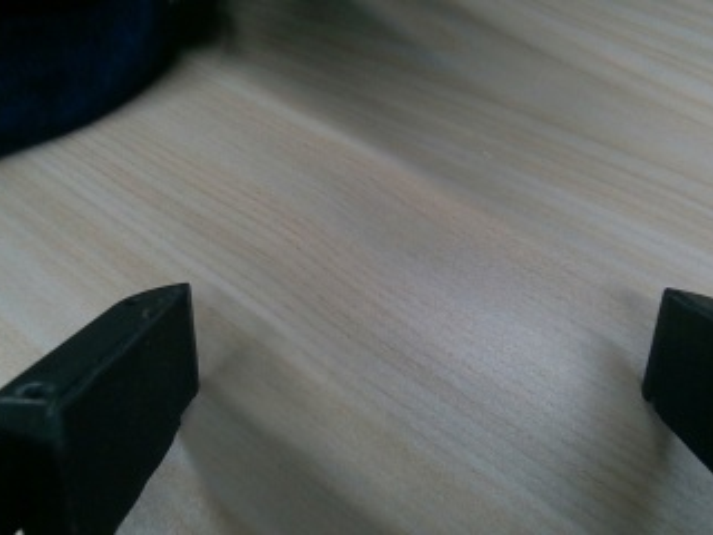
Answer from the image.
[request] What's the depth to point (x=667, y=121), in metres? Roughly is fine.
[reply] 0.13
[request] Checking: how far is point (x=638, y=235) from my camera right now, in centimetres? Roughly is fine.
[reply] 11
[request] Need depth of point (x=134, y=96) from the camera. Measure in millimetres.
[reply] 140
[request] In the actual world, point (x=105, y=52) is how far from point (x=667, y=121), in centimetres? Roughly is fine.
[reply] 16
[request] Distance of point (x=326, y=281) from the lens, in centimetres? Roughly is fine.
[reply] 11
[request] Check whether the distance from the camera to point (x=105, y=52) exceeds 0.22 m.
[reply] Nope
